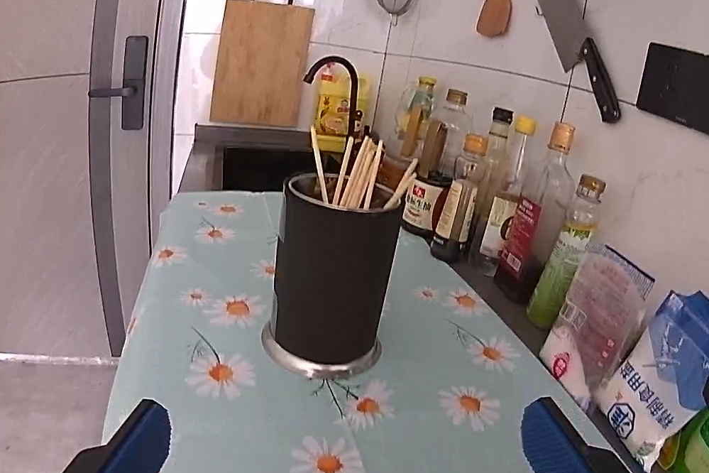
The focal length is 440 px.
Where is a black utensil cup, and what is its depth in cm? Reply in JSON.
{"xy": [332, 253], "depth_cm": 35.0}
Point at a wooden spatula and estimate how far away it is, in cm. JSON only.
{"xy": [494, 19], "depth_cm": 66.6}
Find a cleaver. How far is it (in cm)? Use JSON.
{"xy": [557, 3], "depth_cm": 50.6}
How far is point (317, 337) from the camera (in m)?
0.390
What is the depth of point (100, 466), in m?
0.075
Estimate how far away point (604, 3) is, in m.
0.435
